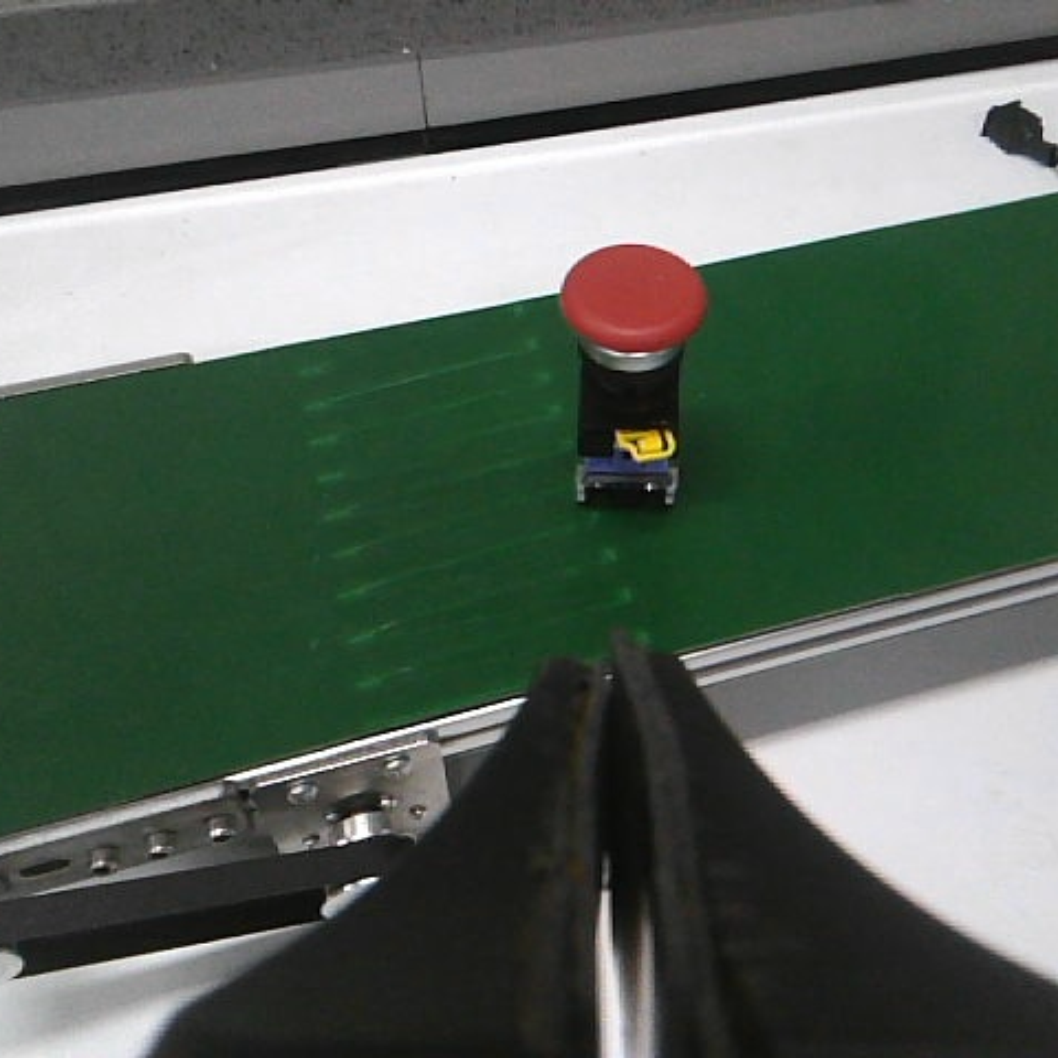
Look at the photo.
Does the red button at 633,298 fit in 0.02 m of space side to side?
no
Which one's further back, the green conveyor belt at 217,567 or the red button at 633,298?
the green conveyor belt
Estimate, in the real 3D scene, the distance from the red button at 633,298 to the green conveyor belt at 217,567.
about 0.146 m
